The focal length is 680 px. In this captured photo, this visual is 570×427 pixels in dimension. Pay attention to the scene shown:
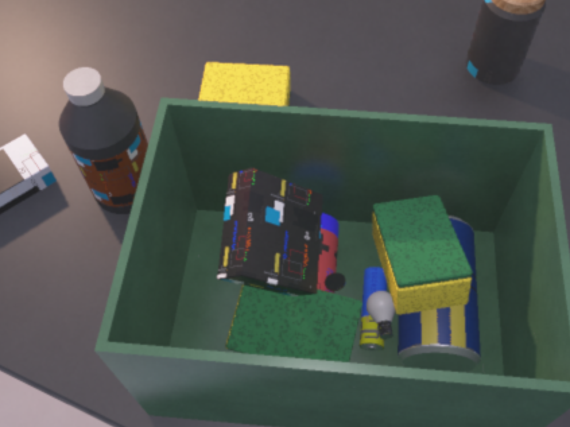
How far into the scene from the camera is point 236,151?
1.867 ft

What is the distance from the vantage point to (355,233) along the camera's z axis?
64.9cm

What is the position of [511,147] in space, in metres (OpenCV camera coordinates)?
(0.178, -0.052, 0.523)

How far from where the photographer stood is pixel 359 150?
548 millimetres

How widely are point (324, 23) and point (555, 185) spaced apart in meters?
0.40

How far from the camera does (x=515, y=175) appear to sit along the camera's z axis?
557 millimetres

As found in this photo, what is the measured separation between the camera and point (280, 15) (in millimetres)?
796

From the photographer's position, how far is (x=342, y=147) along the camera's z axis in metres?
0.55

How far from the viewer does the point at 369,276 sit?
0.61m

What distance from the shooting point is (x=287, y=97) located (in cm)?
69.9

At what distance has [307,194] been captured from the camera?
0.51 metres

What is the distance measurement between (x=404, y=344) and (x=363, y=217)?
143 mm

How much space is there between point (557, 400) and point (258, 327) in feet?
0.69

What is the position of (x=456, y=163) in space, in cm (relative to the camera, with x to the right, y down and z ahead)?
(14.1, -4.1, 55.0)

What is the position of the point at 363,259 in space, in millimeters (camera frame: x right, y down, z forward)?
(73, 42, 636)
